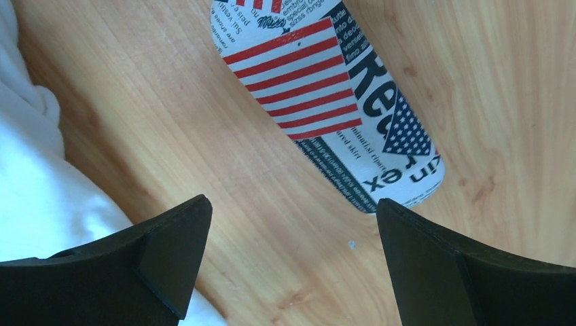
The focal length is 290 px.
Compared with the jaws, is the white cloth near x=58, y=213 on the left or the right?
left

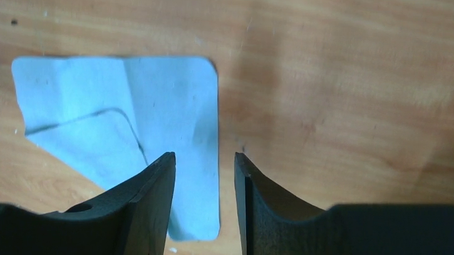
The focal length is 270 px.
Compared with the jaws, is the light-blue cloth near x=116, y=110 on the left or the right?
left

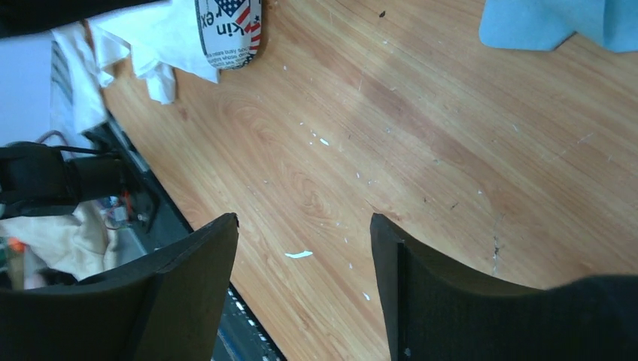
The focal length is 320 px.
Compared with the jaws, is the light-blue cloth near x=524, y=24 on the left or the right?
right

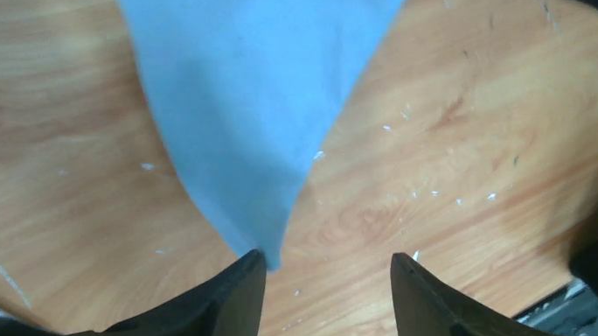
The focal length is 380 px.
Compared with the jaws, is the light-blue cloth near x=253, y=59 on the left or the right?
left

